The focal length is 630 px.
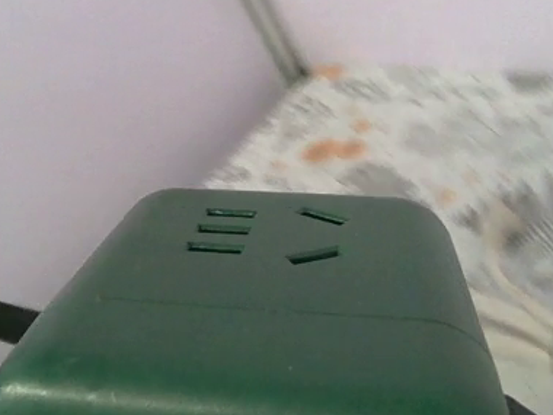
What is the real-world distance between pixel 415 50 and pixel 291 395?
0.694 m

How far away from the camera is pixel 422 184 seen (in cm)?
58.6

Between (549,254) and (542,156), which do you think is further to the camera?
(542,156)

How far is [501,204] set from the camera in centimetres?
52.6

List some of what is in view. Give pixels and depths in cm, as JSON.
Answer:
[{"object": "cube", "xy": [255, 325], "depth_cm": 6.9}]

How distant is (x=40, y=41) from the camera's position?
648 millimetres

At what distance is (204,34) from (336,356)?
759 mm

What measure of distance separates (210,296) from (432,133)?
23.15 inches

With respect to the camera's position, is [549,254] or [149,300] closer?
[149,300]

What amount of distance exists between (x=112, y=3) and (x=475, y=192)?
17.26 inches

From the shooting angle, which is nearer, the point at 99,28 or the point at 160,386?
the point at 160,386

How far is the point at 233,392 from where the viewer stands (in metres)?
0.061

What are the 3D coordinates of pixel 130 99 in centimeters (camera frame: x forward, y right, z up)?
(73.0, -17.3, 12.7)

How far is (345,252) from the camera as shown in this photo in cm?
8.6

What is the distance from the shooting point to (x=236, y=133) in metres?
0.847

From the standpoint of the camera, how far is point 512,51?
24.50 inches

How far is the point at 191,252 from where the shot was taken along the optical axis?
84 millimetres

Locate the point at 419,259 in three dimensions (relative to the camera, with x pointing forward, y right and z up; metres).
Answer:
(0.085, 0.019, -0.007)
